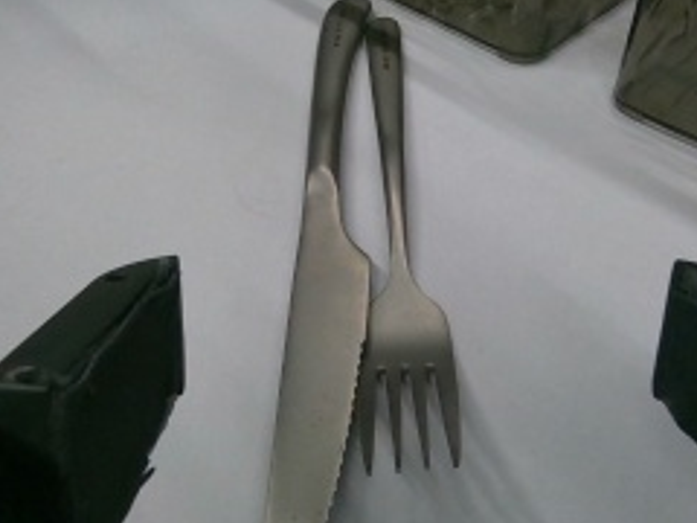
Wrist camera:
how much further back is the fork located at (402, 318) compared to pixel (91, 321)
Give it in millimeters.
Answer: 85
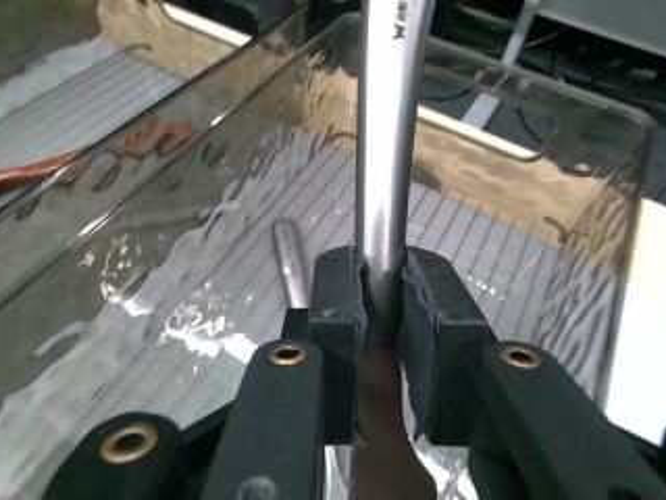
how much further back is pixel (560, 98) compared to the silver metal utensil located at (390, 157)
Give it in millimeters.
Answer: 113
